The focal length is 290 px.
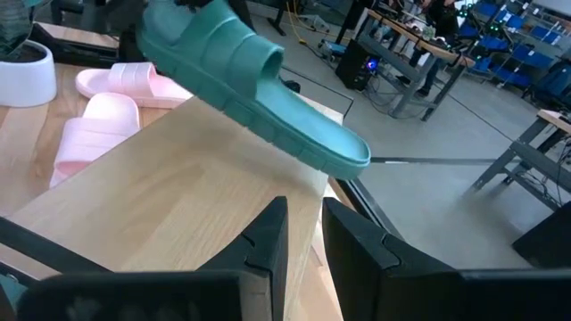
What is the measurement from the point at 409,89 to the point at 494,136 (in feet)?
5.710

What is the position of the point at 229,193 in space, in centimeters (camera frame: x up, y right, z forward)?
(-3.1, -4.7, 25.4)

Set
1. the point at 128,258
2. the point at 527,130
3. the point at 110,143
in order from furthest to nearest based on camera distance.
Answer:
the point at 527,130 → the point at 110,143 → the point at 128,258

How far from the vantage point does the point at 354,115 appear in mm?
3065

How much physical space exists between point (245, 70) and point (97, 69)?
0.485 m

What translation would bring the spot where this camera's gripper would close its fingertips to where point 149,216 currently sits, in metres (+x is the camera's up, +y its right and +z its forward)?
(-0.023, -0.107, 0.099)

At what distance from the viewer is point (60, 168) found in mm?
359

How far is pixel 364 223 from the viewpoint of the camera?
0.083m

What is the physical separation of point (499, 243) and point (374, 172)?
1.049m

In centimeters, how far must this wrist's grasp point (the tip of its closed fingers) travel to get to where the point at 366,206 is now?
44.5

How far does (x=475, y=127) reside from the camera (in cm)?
404.2

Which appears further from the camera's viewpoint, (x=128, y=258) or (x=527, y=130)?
(x=527, y=130)

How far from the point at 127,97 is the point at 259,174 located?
36.5 centimetres

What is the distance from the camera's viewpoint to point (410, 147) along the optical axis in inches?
115.02

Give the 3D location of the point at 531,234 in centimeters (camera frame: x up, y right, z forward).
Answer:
(-54.9, 178.3, 207.5)

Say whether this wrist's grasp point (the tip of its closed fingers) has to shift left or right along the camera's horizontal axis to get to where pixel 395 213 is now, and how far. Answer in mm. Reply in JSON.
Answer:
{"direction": "right", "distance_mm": 780}

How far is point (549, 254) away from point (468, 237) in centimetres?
49.8

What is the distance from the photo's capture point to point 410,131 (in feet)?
10.540

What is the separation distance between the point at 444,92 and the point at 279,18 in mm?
2775

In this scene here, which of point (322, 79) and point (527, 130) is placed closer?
point (527, 130)

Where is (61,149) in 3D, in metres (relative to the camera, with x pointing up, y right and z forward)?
(0.011, -0.283, 0.367)

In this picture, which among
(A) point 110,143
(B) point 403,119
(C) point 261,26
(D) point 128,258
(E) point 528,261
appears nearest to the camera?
(D) point 128,258

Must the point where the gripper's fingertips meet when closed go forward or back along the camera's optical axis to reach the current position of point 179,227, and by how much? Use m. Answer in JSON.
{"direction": "forward", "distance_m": 0.100}

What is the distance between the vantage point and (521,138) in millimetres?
2483

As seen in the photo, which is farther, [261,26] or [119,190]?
[261,26]

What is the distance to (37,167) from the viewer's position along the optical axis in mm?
385

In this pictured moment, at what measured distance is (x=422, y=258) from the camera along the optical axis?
0.065 metres
